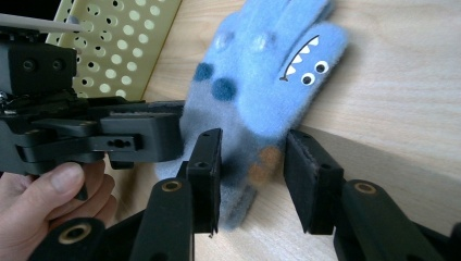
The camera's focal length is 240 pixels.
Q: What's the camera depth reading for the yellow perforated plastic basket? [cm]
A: I'd say 22.2 cm.
